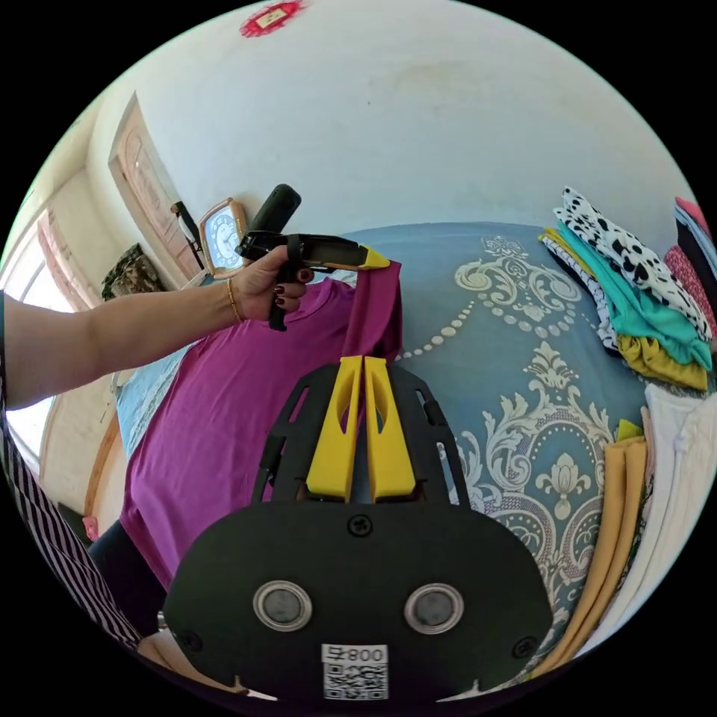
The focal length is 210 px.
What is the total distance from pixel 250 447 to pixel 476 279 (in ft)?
1.470

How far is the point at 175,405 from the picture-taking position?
37.3 cm

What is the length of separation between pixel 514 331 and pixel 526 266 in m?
0.206

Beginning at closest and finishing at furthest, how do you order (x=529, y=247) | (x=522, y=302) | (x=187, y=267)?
(x=522, y=302), (x=529, y=247), (x=187, y=267)

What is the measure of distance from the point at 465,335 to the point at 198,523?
17.73 inches

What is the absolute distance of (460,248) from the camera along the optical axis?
403 mm

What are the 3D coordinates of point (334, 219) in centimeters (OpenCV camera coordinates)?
(-8.3, -52.8, 66.0)

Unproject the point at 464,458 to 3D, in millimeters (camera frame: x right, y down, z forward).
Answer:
(99, 87, 169)

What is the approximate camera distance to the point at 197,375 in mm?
414

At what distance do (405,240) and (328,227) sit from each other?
0.360 metres

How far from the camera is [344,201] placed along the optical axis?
1.939 feet

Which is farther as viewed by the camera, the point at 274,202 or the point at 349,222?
the point at 349,222

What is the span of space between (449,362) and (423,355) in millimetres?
35

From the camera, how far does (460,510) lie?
0.152ft

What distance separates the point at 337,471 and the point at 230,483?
25.3cm

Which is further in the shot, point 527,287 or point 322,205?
point 322,205

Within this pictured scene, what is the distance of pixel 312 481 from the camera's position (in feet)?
0.198

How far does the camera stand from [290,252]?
19.5 cm

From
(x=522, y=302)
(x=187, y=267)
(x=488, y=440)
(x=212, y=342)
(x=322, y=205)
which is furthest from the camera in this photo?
(x=187, y=267)

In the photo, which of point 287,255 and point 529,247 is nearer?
point 287,255

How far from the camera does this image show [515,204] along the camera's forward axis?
0.393m

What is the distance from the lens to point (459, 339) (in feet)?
0.842

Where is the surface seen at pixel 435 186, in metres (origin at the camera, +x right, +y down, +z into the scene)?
(0.226, -0.522, 0.460)
